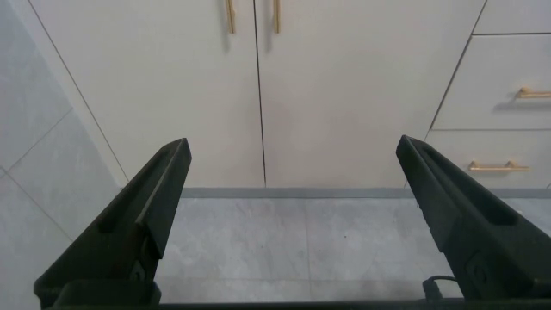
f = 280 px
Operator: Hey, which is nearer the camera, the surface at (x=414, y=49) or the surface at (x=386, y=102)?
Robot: The surface at (x=414, y=49) is nearer.
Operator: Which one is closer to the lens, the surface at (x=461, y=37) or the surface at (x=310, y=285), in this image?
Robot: The surface at (x=461, y=37), I think.
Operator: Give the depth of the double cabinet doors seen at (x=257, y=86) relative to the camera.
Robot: Looks like 57.9 cm.
